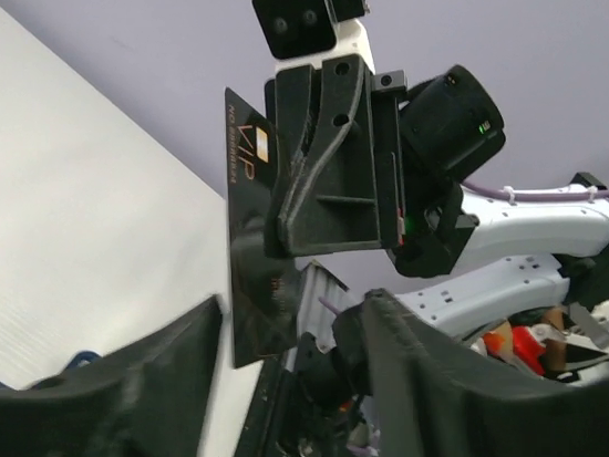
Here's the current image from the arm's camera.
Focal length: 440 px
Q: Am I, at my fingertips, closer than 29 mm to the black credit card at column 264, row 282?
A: yes
